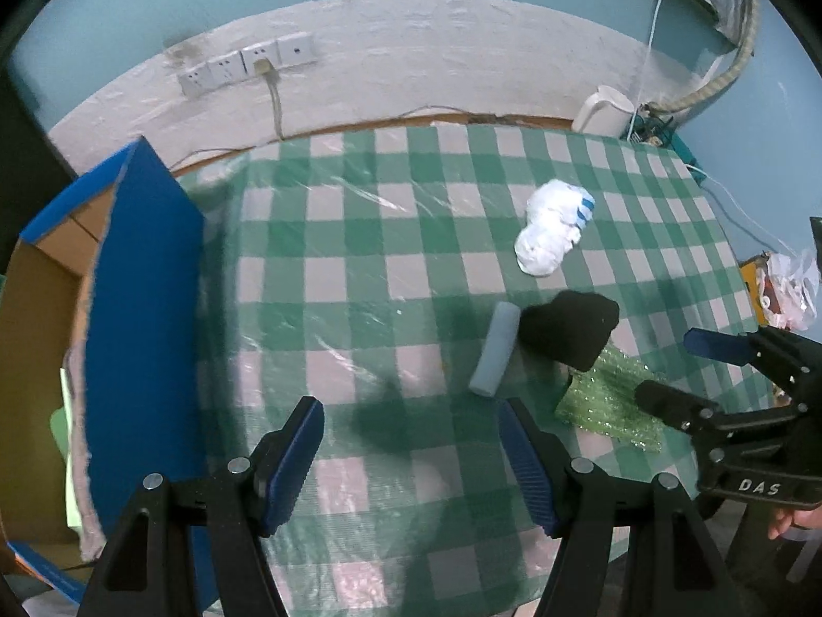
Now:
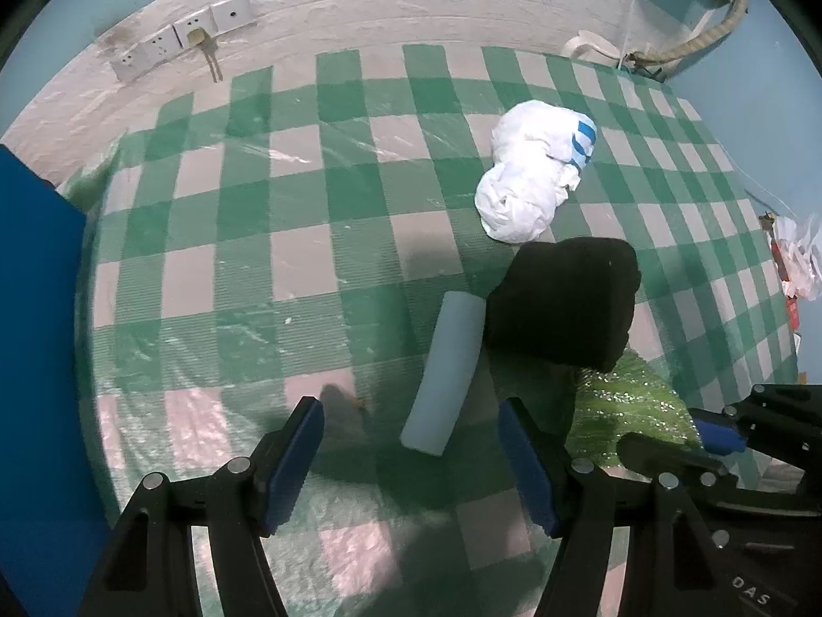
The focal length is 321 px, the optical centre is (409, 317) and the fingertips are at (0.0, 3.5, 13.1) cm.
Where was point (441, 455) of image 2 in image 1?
[493, 397]
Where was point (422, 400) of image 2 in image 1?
[481, 367]
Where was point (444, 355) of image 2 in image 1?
[494, 341]
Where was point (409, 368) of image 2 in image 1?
[474, 346]
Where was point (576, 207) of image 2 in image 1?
[579, 252]
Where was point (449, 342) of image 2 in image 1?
[498, 333]
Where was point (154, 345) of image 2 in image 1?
[298, 319]
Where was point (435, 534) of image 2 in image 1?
[486, 456]
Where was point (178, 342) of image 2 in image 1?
[320, 319]
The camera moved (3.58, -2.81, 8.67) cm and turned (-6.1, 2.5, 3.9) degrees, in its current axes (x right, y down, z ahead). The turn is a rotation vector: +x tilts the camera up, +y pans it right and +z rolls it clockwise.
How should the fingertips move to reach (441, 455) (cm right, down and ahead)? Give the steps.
In image 1: (493, 397)
Lens distortion: small
Corrected for the turn = (493, 397) rotated by (6.1, -2.5, -3.9) degrees = (481, 356)
Shift in y = 356 - 455 = -99 px
Pixels from centre = 356 - 317 = 39 px
Depth = (focal length * move down - pixels from centre * move ahead) / shift = (321 * (-2.81) - 39 * 8.67) / (-99) = (-902.01 - 338.13) / (-99) = -1240.14 / (-99) = 12.5 cm
Right of the camera: about 1.4 cm
Down from the camera: about 5.7 cm
Offset = (right, down, depth) - fingertips = (1.4, 5.7, 12.5) - (0.0, 3.5, 13.1) = (1.4, 2.2, -0.6) cm
Would closing now pinch that exact spot? no
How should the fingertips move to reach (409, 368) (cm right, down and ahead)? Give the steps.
In image 1: (474, 346)
Lens distortion: small
Corrected for the turn = (474, 346) rotated by (6.1, -2.5, -3.9) degrees = (460, 308)
Shift in y = 308 - 368 = -60 px
Pixels from centre = 308 - 317 = -9 px
Depth = (focal length * move down - pixels from centre * move ahead) / shift = (321 * (-2.81) - (-9) * 8.67) / (-60) = (-902.01 - (-78.03)) / (-60) = -823.98 / (-60) = 13.7 cm
Right of the camera = (x - centre x) * depth / focal length = (409 - 409) * 13.7 / 321 = 0.0 cm
Down from the camera = (y - centre y) * depth / focal length = (368 - 317) * 13.7 / 321 = 2.2 cm
Offset = (right, down, depth) - fingertips = (0.0, 2.2, 13.7) - (0.0, 3.5, 13.1) = (0.0, -1.3, 0.6) cm
Would closing now pinch that exact spot? maybe
